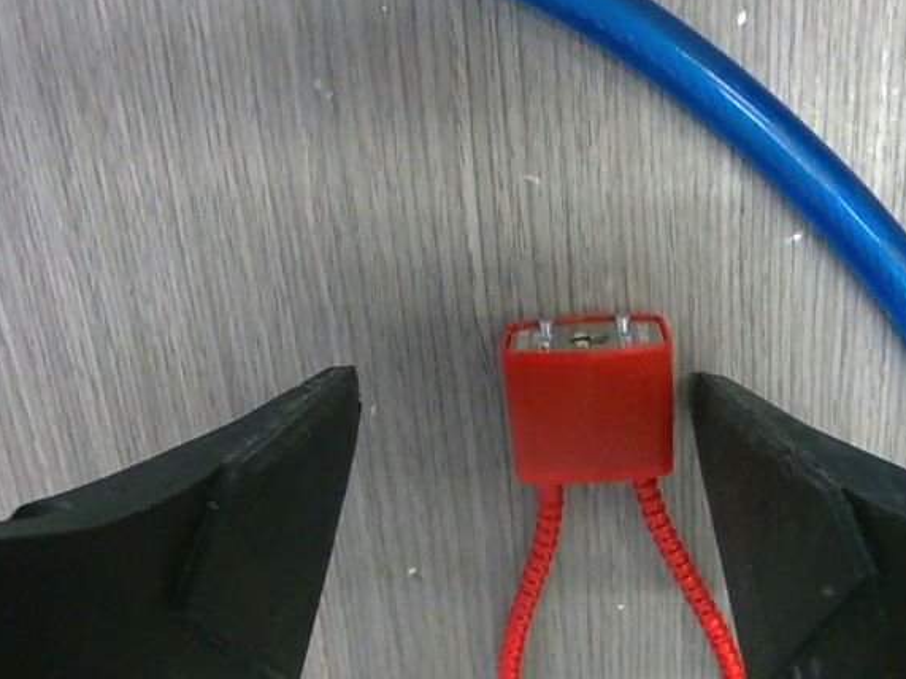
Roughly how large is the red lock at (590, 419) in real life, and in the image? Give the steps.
Physical size: about 3.4 cm
Edges: (584, 315), (594, 482)
Size in the image = sqrt((594 - 584)^2 + (482 - 315)^2) = 167 px
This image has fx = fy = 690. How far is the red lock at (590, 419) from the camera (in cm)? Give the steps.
Depth = focal length * physical size / size in the image = 690 * 3.4 / 167 = 14.0 cm
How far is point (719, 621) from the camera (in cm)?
16.5
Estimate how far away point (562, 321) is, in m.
0.149
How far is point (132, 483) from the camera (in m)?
0.084
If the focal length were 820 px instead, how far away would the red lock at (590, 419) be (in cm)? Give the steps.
Depth = focal length * physical size / size in the image = 820 * 3.4 / 167 = 16.7 cm
